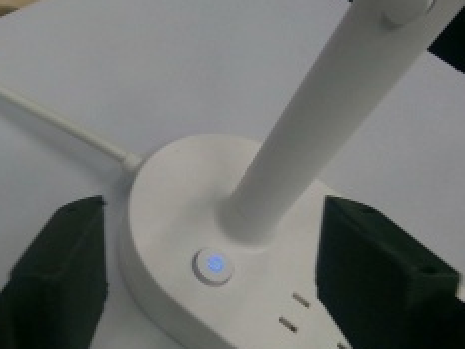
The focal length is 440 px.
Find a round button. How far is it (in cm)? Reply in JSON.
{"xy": [211, 263], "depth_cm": 17.2}
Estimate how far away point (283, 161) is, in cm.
14.5
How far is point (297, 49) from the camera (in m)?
0.326
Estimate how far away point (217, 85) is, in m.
0.283
